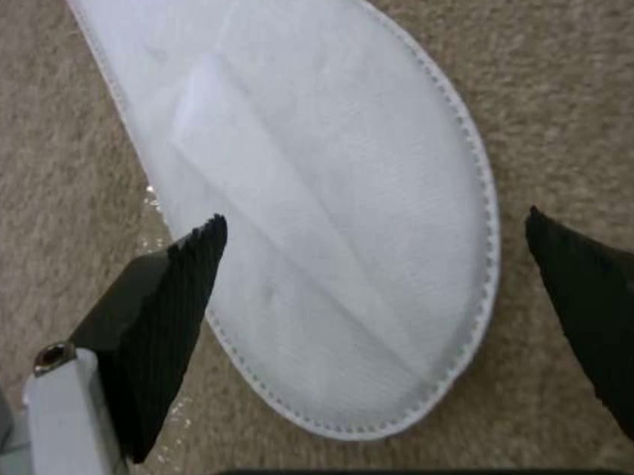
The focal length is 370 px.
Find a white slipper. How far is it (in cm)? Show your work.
Pixel: (281, 109)
Edge pixels: (166, 221), (456, 93)
Apparent size = √((456 − 166)² + (221 − 93)²) = 317 px
True size ≈ 12.1 cm
Depth = focal length × true size ÷ apparent size = 370 × 12.1 ÷ 317 = 14.1 cm
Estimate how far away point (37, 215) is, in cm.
17.5
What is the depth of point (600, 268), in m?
0.088
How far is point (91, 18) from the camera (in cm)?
17.8
